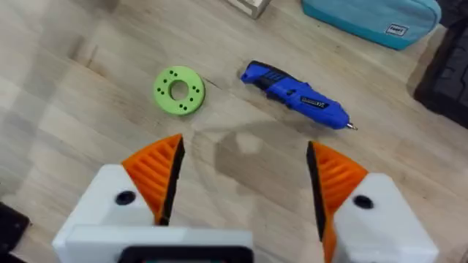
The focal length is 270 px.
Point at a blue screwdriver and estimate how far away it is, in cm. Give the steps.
Position in the image: (288, 90)
Endpoints: (246, 69), (348, 121)
Size in the image = sqrt((348 - 246)^2 + (121 - 69)^2) = 114 px
Physical size: about 19.9 cm
Distance from the camera = focal length * physical size / size in the image = 270 * 19.9 / 114 = 47.1 cm
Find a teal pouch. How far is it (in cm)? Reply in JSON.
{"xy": [392, 22], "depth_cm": 45.5}
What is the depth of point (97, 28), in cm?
49.5
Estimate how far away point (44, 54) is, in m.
0.492
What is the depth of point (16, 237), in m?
0.470
